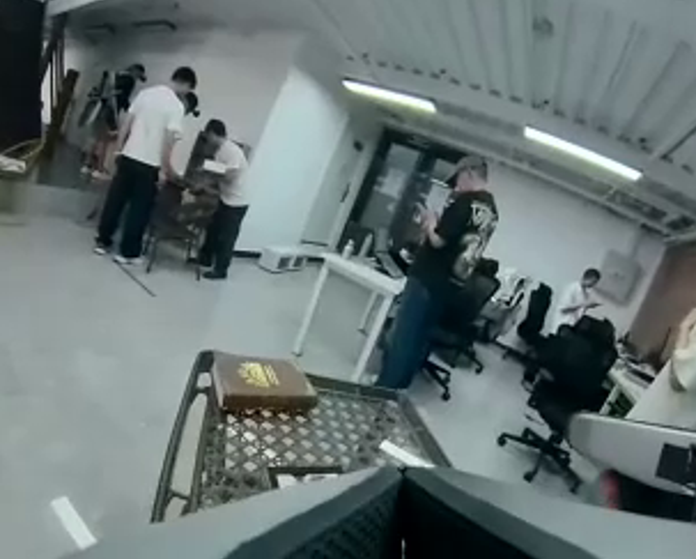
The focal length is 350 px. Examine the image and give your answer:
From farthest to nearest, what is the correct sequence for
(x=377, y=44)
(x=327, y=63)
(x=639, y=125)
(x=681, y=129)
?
1. (x=327, y=63)
2. (x=377, y=44)
3. (x=639, y=125)
4. (x=681, y=129)

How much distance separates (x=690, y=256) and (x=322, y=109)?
5.062 metres

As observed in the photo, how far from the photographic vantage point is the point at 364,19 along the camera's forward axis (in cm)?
305.2

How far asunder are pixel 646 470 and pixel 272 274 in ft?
13.808

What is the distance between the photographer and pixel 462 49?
9.308 feet

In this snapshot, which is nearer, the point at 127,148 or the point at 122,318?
the point at 122,318

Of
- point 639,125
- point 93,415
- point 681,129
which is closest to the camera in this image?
point 93,415

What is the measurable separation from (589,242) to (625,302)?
1.012 metres

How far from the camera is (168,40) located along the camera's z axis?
4.560m

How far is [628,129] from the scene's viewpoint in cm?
256.6

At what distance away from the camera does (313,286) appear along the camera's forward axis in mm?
4391

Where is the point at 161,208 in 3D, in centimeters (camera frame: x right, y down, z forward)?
(-178.2, -68.5, 318.4)

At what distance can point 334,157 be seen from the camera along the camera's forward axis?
16.791ft

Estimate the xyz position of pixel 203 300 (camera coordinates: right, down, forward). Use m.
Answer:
(-1.183, 0.160, 2.787)

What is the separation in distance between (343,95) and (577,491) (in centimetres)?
521.9

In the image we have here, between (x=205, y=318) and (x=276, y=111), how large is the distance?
2.625 meters

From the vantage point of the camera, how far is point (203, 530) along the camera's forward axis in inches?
2.91

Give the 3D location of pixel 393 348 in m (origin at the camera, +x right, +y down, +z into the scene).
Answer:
(0.271, 0.415, 2.042)

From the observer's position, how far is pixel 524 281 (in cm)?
340.4

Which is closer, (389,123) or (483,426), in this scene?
(483,426)

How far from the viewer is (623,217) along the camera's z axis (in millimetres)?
3921

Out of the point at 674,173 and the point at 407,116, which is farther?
the point at 407,116

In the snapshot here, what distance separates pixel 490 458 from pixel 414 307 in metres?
1.150
